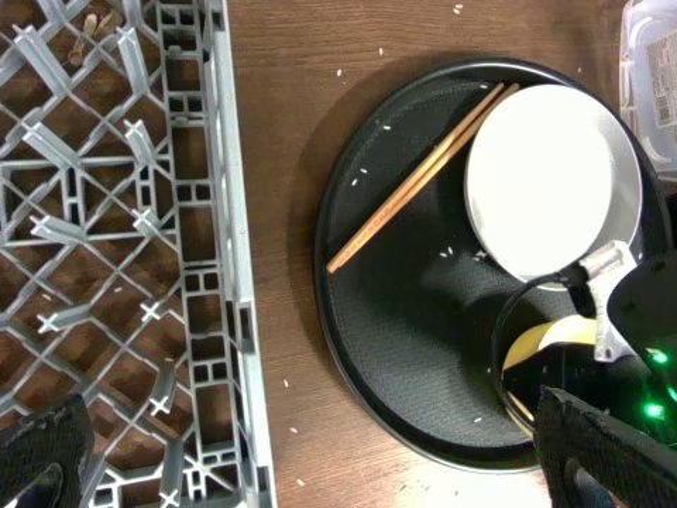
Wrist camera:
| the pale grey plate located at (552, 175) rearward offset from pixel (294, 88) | 6.3 cm |
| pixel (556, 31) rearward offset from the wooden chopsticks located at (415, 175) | 6.3 cm |
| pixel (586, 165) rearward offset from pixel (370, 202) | 6.1 cm |
